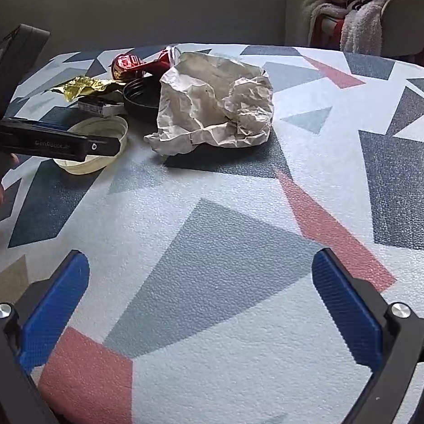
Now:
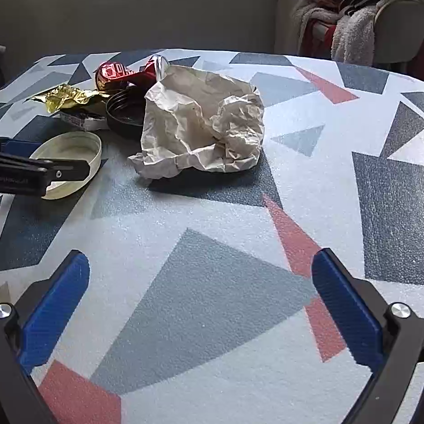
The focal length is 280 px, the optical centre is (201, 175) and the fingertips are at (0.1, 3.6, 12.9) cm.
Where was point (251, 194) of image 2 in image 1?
[263, 167]
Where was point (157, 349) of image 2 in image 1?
[171, 311]
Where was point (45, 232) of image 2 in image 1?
[64, 208]
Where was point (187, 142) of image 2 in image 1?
[201, 121]
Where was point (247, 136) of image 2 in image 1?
[258, 114]
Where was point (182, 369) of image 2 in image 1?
[195, 330]
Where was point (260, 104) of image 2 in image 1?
[269, 86]
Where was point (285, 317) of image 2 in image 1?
[296, 278]
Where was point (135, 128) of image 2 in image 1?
[151, 110]
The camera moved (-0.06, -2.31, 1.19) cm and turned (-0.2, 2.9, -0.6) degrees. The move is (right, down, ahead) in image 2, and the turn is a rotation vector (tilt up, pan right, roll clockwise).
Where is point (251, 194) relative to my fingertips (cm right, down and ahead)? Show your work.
Match in image 1: (263, 167)
Lens distortion: small
With the camera's turn undone = (263, 167) rotated by (0.2, -2.9, 0.6) degrees = (248, 167)
Shift in y = 167 - 194 = -27 px
Pixels from centre = 167 - 175 = -8 px
Depth = (focal length * move down - pixels from centre * move ahead) / shift = (280 * (-2.31) - (-8) * 1.19) / (-27) = (-646.8 - (-9.52)) / (-27) = -637.28 / (-27) = 23.6 cm
Right of the camera = (x - centre x) * depth / focal length = (251 - 201) * 23.6 / 280 = 4.2 cm
Down from the camera = (y - centre y) * depth / focal length = (194 - 175) * 23.6 / 280 = 1.6 cm
Offset = (right, down, depth) - fingertips = (4.2, 1.6, 23.6) - (0.1, 3.6, 12.9) = (4.1, -2.0, 10.7) cm
Would closing now pinch that exact spot? no
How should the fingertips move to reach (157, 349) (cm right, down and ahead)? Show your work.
Match in image 1: (171, 311)
Lens distortion: too large to triangulate
Depth by eye: about 14.7 cm
Right of the camera: about -2.7 cm
Down from the camera: about 10.7 cm
Offset = (right, down, depth) - fingertips = (-2.7, 10.7, 14.7) - (0.1, 3.6, 12.9) = (-2.8, 7.1, 1.8) cm
Would closing now pinch that exact spot? no
